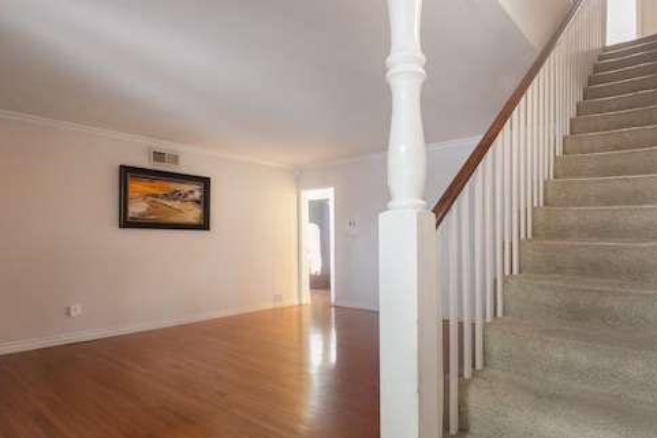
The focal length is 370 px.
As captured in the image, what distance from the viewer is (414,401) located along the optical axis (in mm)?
1075

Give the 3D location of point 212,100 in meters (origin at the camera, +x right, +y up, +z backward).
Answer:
(-1.01, 1.04, -3.48)

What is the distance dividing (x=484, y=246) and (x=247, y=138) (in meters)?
3.70

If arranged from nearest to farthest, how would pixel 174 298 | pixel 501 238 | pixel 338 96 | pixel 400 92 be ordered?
pixel 400 92 < pixel 501 238 < pixel 338 96 < pixel 174 298

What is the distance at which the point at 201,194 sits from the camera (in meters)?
5.18

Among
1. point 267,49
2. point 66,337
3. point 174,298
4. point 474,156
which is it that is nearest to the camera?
point 474,156

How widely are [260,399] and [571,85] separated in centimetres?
323

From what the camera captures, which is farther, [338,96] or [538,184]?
[338,96]

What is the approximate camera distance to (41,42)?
2549 millimetres

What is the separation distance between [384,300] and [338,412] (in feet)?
4.71

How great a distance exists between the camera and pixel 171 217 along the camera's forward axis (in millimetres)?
4901

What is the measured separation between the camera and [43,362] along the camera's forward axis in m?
3.46

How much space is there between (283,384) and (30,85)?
10.1ft

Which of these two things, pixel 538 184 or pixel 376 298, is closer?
pixel 538 184

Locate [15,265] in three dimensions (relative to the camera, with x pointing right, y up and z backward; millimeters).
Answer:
(-3019, -472, -3835)

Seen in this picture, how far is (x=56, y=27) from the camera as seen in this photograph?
2.37 meters

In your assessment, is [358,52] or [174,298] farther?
[174,298]

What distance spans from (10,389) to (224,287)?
2.69m

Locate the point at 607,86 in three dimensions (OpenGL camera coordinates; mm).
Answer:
(2326, 1098, -2974)

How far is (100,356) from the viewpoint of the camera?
11.7 ft

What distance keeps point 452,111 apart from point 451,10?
1.70 m

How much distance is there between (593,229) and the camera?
6.32 feet

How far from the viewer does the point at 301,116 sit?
391 centimetres
